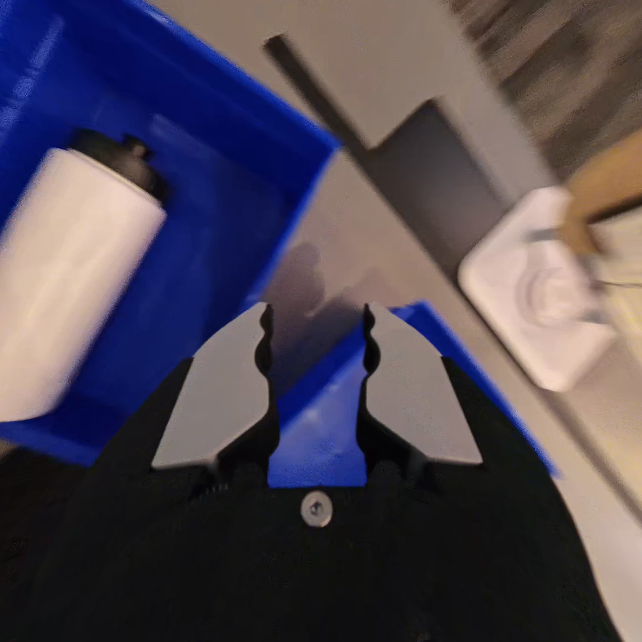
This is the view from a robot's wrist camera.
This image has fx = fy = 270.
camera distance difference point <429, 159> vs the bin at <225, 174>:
0.039 m
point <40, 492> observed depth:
0.234 m
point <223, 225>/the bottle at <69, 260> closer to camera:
the bottle at <69, 260>
